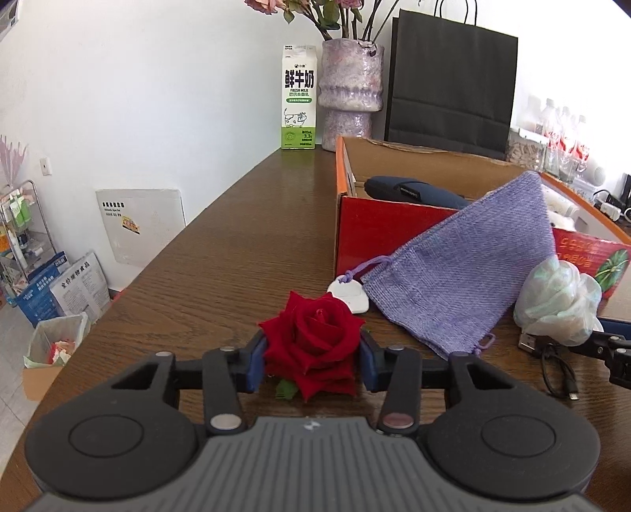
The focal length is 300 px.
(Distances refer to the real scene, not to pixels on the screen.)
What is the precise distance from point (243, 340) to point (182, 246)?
0.137 meters

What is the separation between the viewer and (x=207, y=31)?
0.543 meters

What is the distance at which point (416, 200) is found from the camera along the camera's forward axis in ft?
0.723

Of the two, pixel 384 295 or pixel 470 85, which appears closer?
pixel 384 295

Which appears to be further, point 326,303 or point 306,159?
point 306,159

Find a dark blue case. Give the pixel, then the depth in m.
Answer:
[410, 191], 0.229 m

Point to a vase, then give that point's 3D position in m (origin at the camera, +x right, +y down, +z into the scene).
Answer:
[351, 95], at (0.073, -0.321, 0.493)

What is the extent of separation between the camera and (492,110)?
0.450 metres

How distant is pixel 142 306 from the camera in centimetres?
19.6

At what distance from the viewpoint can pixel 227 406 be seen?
0.215ft

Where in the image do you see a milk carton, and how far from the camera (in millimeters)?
(299, 97), 536 millimeters

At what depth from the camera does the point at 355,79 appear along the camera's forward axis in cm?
47.3

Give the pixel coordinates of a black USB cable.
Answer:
(552, 366)

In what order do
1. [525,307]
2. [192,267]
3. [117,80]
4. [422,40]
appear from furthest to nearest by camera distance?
[117,80] > [422,40] > [192,267] > [525,307]

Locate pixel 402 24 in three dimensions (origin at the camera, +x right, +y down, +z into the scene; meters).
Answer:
(0.173, -0.461, 0.407)

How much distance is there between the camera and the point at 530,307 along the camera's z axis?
155 mm

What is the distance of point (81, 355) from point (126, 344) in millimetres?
39

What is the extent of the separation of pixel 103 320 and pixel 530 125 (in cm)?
87.2

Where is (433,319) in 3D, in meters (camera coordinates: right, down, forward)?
(0.079, 0.037, 0.181)

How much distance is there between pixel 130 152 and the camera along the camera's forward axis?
0.771 m

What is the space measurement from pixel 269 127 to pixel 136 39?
1.748 feet
